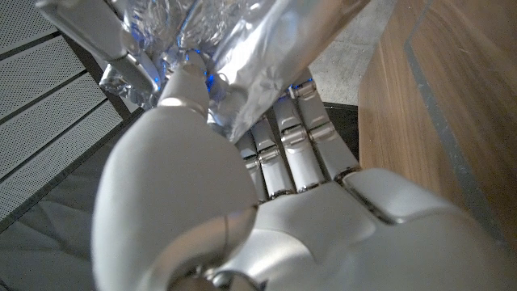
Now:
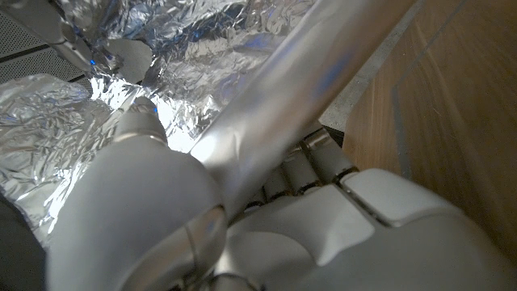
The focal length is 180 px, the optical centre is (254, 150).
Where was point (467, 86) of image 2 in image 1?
[496, 12]
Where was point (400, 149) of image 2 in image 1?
[428, 102]
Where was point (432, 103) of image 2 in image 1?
[456, 43]
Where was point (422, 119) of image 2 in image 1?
[448, 63]
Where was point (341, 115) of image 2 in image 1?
[350, 88]
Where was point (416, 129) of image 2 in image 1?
[442, 76]
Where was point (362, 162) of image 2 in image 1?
[385, 129]
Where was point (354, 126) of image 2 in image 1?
[367, 95]
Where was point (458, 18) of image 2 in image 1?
out of view
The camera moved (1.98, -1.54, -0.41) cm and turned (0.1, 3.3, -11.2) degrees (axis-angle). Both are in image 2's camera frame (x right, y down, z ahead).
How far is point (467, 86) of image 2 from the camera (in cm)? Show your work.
Same point in image 1: (496, 12)
Lens distortion: small, but non-square pixels can throw off triangulation
Estimated depth: about 23.3 cm
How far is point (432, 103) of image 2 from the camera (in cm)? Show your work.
Same point in image 1: (456, 43)
Lens distortion: small, but non-square pixels can throw off triangulation
Estimated depth: about 28.4 cm
